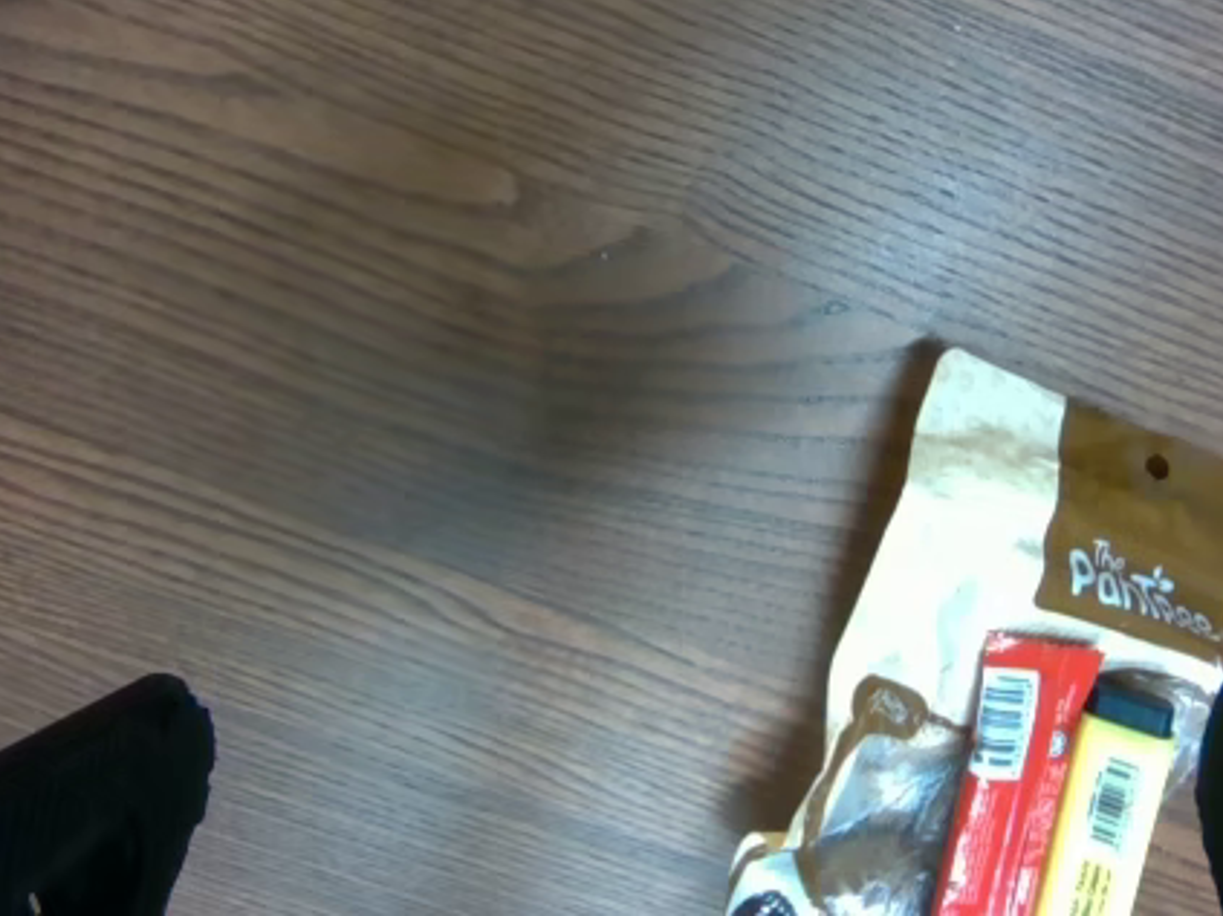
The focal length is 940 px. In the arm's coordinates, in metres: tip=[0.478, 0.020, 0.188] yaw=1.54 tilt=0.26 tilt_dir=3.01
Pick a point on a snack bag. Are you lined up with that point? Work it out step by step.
Snack bag: pixel (1082, 536)
Going straight down, the gripper lands at: (664, 387)
Error right in the picture ≈ 0.117 m
Error up in the picture ≈ -0.034 m
Picture right, in the arm's axes = (cos(yaw), sin(yaw)) = (cos(1.54), sin(1.54)) = (0.031, 1.000)
Picture up, in the arm's axes = (-sin(yaw), cos(yaw)) = (-1.000, 0.031)
Move = error right × picture right + error up × picture up = 0.117 × (0.031, 1.000) + (-0.034) × (-1.000, 0.031) = (0.038, 0.116) m
New position = tip + move = (0.478, 0.020) + (0.038, 0.116) = (0.516, 0.136) m
Length of the move = √(0.038² + 0.116²) = 0.122 m
Lined up (within 0.02 m)? 0.122 ≥ 0.02, so no
